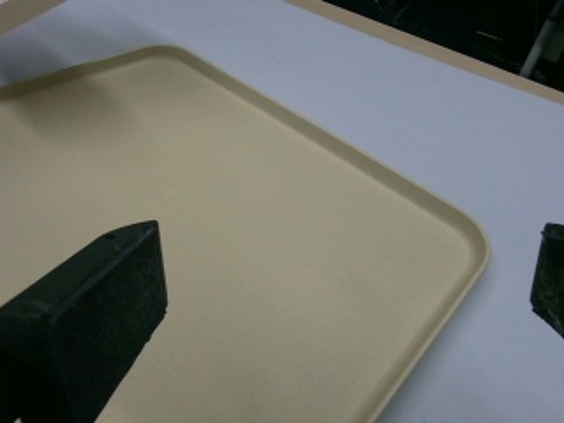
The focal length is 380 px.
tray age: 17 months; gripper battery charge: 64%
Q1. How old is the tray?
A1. The tray is 17 months old.

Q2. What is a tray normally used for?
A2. A tray is normally used for holding or carrying things such as food and dishes.

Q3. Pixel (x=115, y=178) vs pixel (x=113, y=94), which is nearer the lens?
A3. pixel (x=115, y=178)

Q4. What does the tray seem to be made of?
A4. The tray seems to be made of plastic.

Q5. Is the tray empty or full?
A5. The part of the tray in view is empty.

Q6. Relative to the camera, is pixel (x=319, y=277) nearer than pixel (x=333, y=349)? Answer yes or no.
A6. no

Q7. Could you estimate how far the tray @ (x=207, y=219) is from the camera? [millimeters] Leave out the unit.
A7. 253

